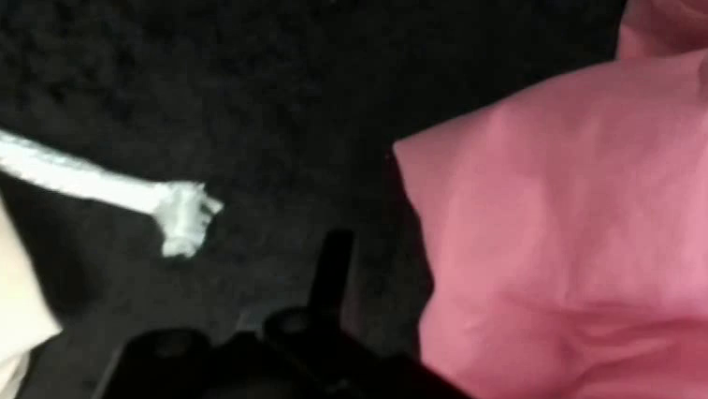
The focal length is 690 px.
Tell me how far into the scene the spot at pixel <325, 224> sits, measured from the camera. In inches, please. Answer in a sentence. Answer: The range from the camera to the spot at pixel <325, 224> is 10.6 inches.
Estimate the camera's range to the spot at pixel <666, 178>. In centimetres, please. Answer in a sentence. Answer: The spot at pixel <666, 178> appears at a camera distance of 21.4 centimetres.
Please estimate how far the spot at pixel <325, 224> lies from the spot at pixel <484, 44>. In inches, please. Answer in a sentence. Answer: The Euclidean distance from the spot at pixel <325, 224> to the spot at pixel <484, 44> measures 3.7 inches.
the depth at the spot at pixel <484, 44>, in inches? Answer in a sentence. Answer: The depth of the spot at pixel <484, 44> is 10.1 inches.
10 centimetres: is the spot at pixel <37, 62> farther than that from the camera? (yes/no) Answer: Yes.
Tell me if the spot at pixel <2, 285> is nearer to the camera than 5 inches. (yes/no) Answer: No.
